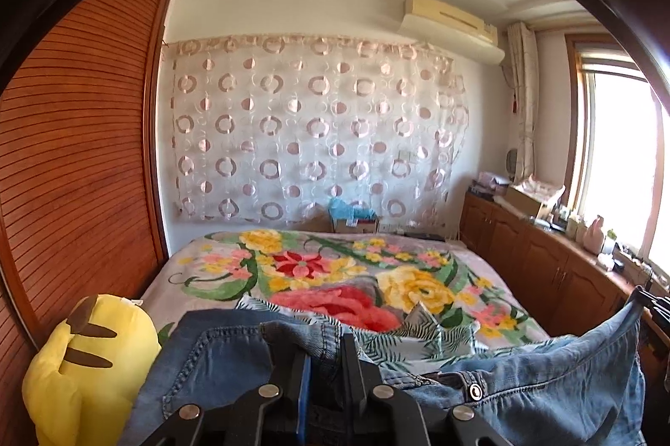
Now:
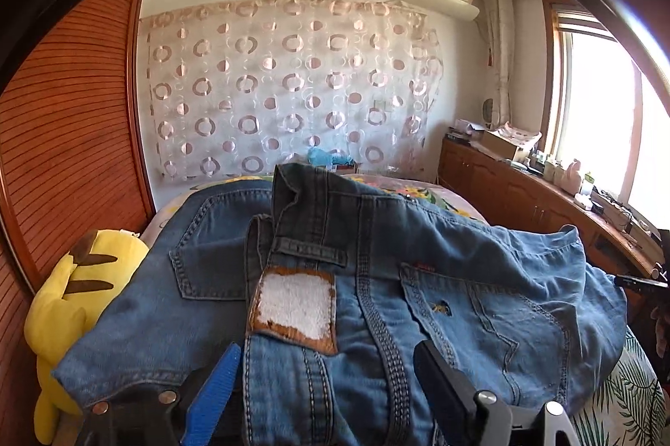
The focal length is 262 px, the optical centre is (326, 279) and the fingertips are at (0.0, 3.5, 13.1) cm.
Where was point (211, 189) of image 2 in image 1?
[210, 314]
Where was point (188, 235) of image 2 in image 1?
[184, 377]
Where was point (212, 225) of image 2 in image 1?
[210, 367]
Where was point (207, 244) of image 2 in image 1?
[203, 395]
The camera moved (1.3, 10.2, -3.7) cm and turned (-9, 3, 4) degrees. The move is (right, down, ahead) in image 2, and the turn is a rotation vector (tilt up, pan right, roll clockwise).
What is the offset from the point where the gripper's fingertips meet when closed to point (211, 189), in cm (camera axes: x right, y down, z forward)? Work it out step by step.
In image 1: (210, 314)
Lens distortion: too large to triangulate
Estimated depth ≈ 24.4 cm
Right of the camera ≈ -12.0 cm
Down from the camera ≈ -9.5 cm
Offset = (right, down, depth) - fingertips = (-12.0, -9.5, 24.4) - (0.0, 3.5, 13.1) = (-12.0, -13.0, 11.3) cm
Between the fingers? no
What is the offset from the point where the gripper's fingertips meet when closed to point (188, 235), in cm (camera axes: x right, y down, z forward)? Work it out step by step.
In image 1: (184, 377)
Lens distortion: too large to triangulate
Estimated depth ≈ 20.7 cm
Right of the camera ≈ -12.3 cm
Down from the camera ≈ -3.9 cm
Offset = (right, down, depth) - fingertips = (-12.3, -3.9, 20.7) - (0.0, 3.5, 13.1) = (-12.3, -7.4, 7.6) cm
Between the fingers? no
